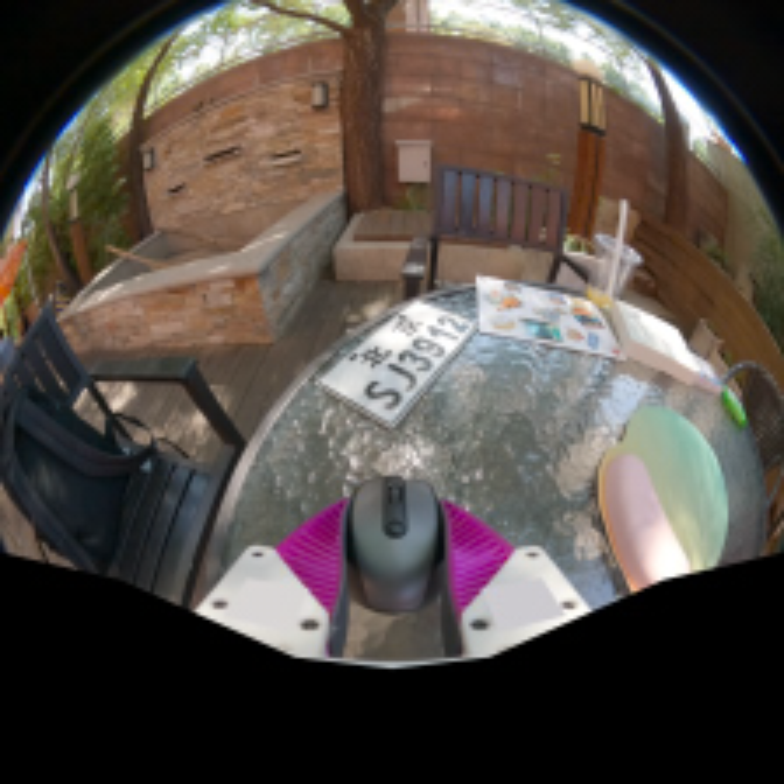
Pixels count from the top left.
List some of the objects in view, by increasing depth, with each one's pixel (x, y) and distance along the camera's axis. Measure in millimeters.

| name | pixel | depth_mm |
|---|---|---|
| white license plate | [404, 355] | 306 |
| sticker sheet | [512, 309] | 375 |
| plastic cup with straw | [603, 299] | 393 |
| black outdoor chair | [470, 204] | 865 |

